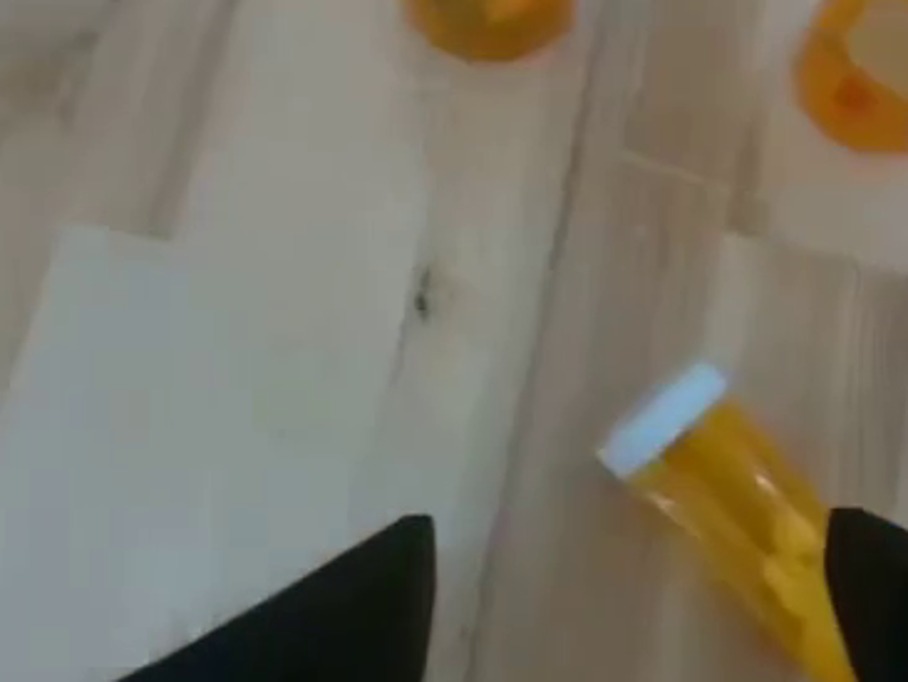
Prompt: If I put my fingers on the right side of the white cap seen at x=658, y=422, from the camera's view, are they between the white cap seen at x=658, y=422 and the orange bottle seen at x=487, y=1?
Response: No

Prompt: Would 'it's to the right of the orange bottle seen at x=487, y=1' be a correct hint for locating the white cap seen at x=658, y=422 in this photo?
Response: Yes

